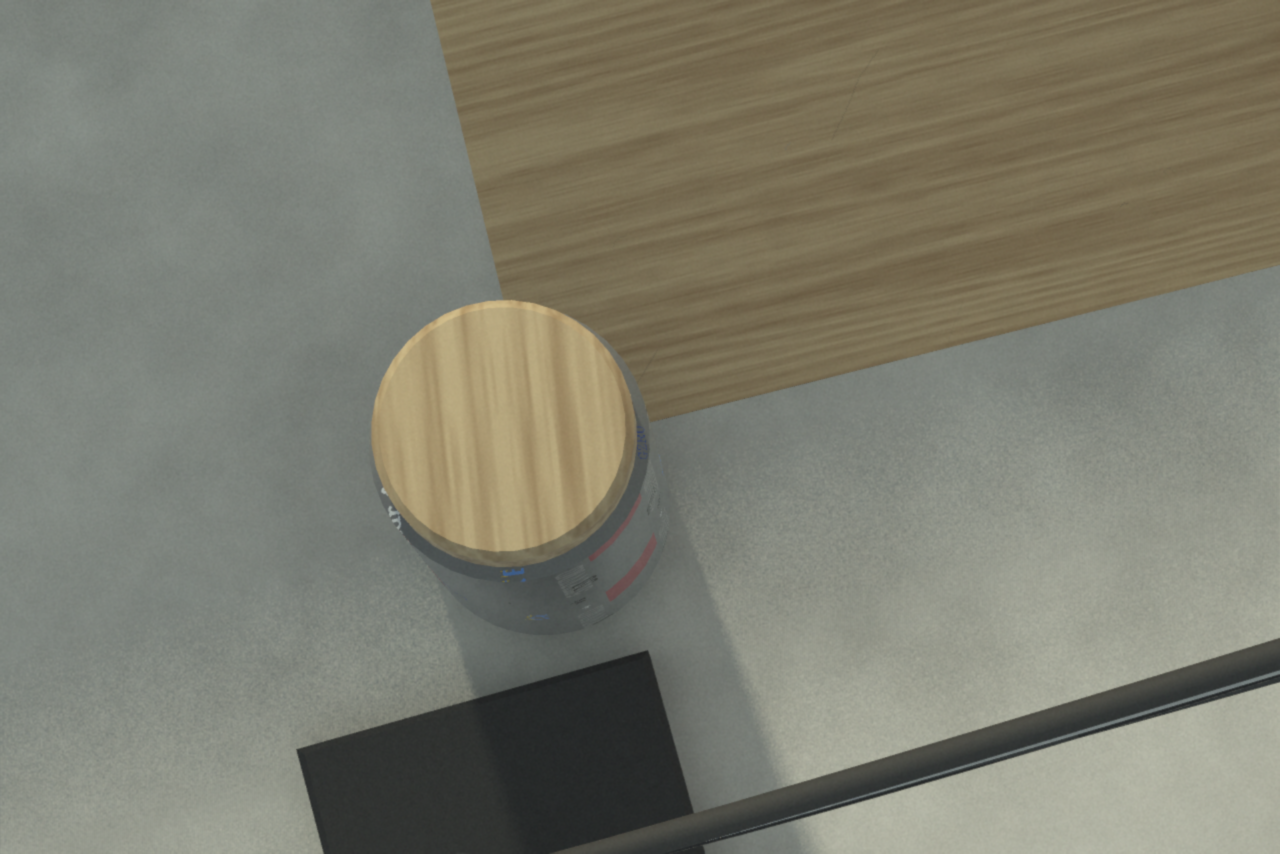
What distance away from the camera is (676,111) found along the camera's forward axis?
107.2 centimetres

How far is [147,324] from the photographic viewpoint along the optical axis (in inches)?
42.15

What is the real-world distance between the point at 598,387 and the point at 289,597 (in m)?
0.172

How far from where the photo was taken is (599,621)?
1.044 metres

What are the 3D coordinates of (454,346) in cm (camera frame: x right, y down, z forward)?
(-4.2, -1.8, 91.9)

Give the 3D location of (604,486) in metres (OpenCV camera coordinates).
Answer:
(-0.008, 0.013, 0.912)

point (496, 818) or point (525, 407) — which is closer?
point (525, 407)

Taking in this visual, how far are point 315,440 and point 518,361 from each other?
0.158 m

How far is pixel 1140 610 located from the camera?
3.433 ft

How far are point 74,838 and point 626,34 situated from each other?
0.257 metres

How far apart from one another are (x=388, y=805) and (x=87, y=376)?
0.142 meters

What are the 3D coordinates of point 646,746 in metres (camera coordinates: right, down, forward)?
(0.002, 0.082, 1.032)

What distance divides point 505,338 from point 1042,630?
20.0 cm

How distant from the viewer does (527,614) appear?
99.8cm

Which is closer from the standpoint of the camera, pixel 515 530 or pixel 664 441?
pixel 515 530

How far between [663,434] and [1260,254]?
16.3cm

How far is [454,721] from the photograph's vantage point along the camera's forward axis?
1035 millimetres

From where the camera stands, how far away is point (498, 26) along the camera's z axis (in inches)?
42.44

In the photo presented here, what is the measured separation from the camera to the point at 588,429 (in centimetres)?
91.4

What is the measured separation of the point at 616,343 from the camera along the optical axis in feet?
3.488
